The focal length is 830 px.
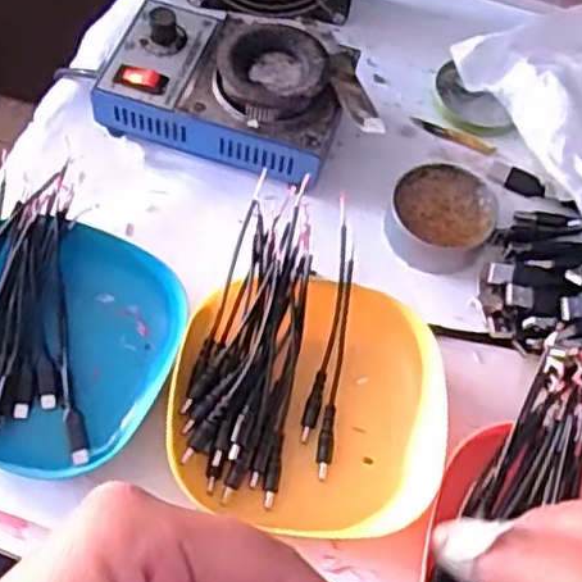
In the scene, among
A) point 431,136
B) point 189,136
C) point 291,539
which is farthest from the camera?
point 431,136

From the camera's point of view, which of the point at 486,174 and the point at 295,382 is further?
the point at 486,174

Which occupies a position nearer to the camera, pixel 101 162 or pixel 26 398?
pixel 26 398

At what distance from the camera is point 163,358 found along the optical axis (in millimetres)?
458

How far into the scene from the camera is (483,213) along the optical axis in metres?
0.514

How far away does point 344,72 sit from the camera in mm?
523

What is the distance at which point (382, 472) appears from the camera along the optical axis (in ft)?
1.449

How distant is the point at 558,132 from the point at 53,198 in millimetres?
316

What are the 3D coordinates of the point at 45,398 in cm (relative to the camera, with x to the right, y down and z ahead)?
(-13.2, 5.8, 44.3)

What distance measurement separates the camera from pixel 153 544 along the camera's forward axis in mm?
201

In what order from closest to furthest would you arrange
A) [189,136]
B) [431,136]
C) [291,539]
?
1. [291,539]
2. [189,136]
3. [431,136]

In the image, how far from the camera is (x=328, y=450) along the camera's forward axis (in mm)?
441

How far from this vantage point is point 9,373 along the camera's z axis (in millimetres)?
440

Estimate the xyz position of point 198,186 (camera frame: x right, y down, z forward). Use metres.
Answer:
(-0.059, -0.067, 0.526)

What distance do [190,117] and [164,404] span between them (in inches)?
7.21

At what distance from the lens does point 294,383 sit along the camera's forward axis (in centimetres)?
44.8

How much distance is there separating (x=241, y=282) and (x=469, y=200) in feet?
0.516

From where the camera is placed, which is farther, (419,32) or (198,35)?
(419,32)

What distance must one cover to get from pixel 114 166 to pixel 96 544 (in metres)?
0.370

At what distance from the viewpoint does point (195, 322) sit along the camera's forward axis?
0.446 meters

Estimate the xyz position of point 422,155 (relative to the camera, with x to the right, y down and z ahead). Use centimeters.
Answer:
(8.8, -9.0, 55.6)

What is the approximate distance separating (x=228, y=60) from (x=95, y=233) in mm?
133

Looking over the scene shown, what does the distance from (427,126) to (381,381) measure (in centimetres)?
20.0
